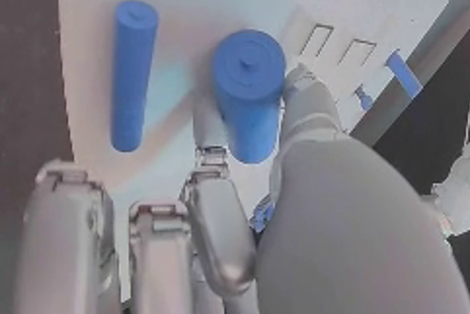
I'm curious how long the slimmer blue peg is.
Options: 4.9 centimetres | 10.2 centimetres | 21.2 centimetres | 44.1 centimetres
4.9 centimetres

Say the depth of the slimmer blue peg.
Options: 8.0 centimetres | 16.7 centimetres | 34.9 centimetres
8.0 centimetres

